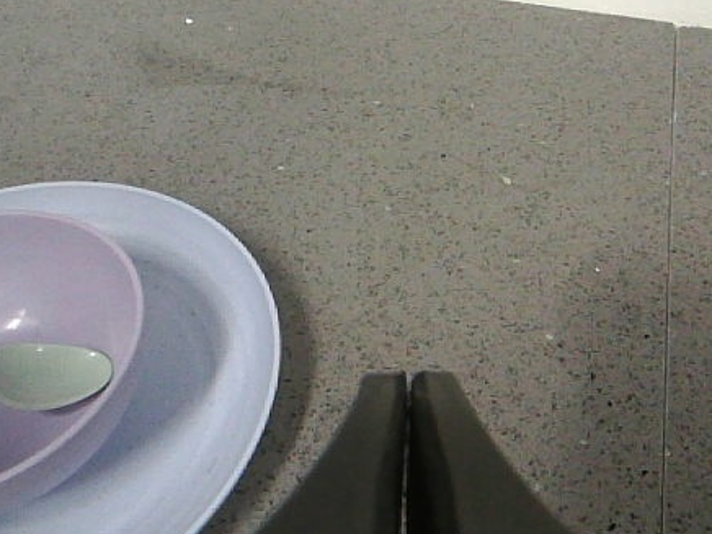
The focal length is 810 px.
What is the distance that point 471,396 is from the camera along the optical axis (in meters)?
0.369

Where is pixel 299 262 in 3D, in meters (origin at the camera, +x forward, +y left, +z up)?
(0.426, 0.029, 0.003)

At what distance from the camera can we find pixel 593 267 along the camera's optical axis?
41.6 cm

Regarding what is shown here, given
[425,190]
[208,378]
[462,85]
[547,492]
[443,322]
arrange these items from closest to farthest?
[547,492], [208,378], [443,322], [425,190], [462,85]

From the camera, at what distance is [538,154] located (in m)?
0.476

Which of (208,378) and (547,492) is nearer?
(547,492)

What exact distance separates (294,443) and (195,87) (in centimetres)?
27.0

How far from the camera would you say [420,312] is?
401mm

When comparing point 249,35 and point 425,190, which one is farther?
point 249,35

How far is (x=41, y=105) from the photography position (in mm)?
521

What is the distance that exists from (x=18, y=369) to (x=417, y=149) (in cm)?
24.6

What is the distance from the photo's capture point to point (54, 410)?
0.358m

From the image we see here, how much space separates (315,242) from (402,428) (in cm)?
33.7

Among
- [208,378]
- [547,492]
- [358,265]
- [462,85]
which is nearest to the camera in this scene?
[547,492]

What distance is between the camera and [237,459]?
0.321 meters

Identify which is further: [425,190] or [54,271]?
[425,190]

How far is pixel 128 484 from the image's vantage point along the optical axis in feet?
1.115

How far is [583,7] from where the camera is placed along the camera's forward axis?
22.57 inches

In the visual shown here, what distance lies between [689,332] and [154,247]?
0.267m

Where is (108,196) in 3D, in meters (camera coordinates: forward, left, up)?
(0.421, 0.125, 0.036)

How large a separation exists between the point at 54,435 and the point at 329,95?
269 millimetres

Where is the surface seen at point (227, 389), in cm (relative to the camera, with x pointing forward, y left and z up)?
(36.3, 5.6, -5.3)

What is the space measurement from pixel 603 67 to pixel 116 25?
1.114 ft
